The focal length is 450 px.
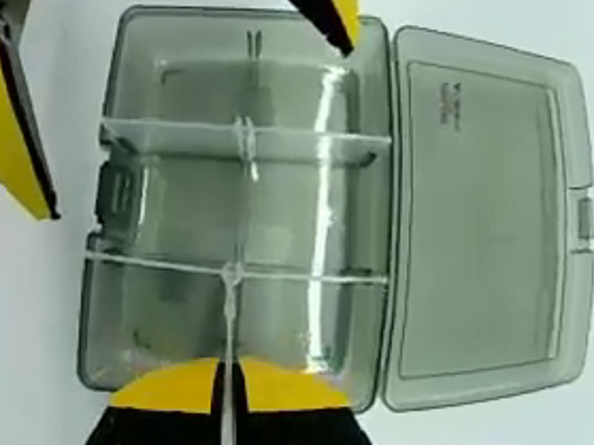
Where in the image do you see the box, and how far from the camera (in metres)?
[239, 209], 0.212 metres

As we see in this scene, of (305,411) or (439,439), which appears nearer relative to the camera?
(305,411)

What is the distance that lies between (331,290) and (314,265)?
15 millimetres

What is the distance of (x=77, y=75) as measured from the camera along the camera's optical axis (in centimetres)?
20.9

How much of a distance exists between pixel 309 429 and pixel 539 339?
17.7 centimetres

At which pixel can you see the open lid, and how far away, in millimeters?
[486,216], 205 millimeters

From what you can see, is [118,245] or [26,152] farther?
[118,245]

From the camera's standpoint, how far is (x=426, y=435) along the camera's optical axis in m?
0.212

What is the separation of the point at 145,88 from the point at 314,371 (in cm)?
16.1

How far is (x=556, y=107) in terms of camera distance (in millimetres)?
213

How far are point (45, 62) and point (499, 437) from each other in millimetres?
330

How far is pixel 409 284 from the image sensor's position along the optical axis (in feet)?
0.643

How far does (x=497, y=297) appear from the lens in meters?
0.204

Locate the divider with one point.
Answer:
(228, 320)

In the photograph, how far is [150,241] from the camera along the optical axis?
20.7 cm

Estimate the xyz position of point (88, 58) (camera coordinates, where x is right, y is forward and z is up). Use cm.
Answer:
(-11.0, 21.1, 8.7)

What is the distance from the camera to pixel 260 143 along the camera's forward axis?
0.632 ft

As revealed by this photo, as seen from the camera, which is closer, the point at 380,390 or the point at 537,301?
the point at 380,390

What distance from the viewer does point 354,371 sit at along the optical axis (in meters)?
0.190

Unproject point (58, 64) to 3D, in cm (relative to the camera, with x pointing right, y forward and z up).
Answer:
(-12.8, 20.9, 8.5)
